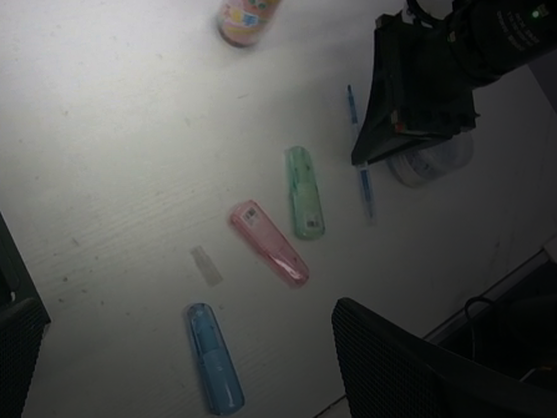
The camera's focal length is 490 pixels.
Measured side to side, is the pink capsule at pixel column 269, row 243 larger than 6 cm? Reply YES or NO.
NO
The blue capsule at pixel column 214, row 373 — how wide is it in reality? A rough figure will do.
3 cm
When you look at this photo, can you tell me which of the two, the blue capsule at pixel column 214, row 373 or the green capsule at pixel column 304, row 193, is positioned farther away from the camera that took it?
the green capsule
